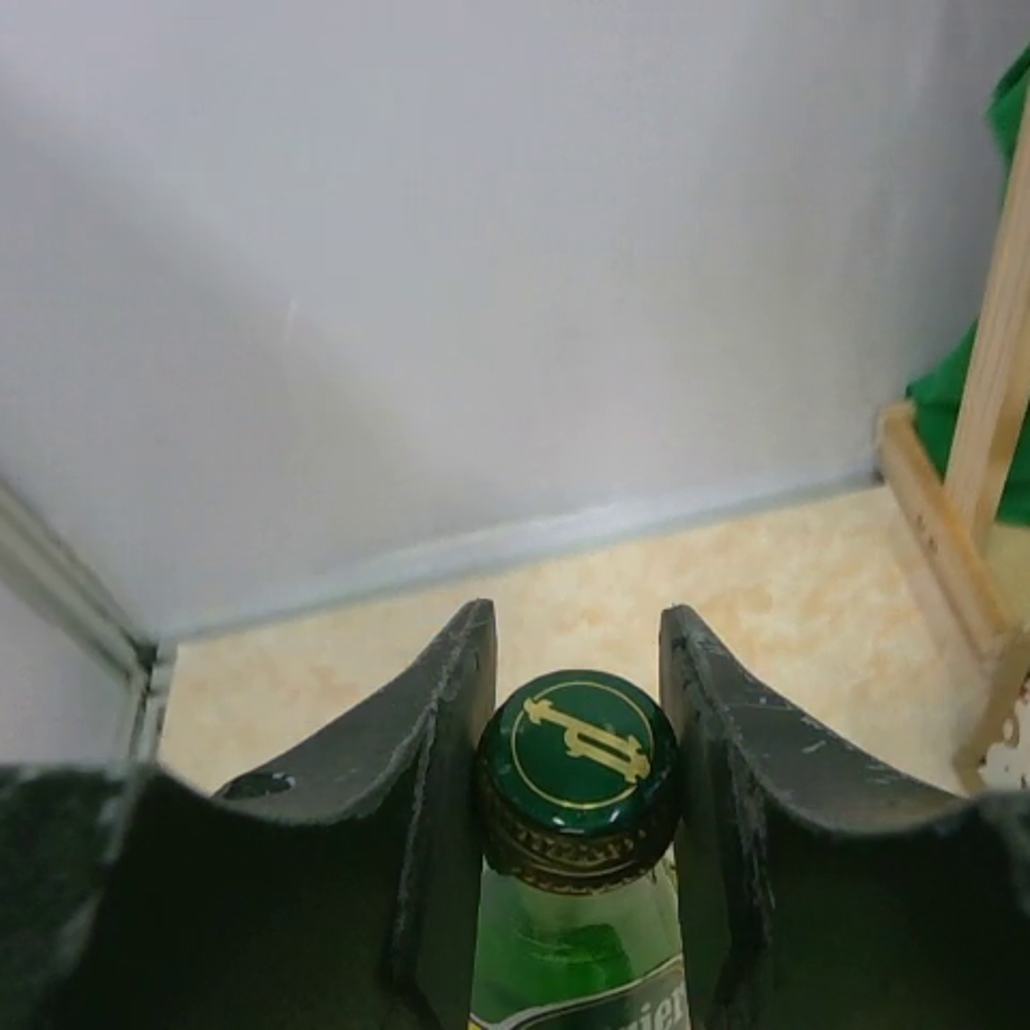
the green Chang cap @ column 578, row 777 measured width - 2.7 cm
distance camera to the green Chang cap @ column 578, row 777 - 11.2 cm
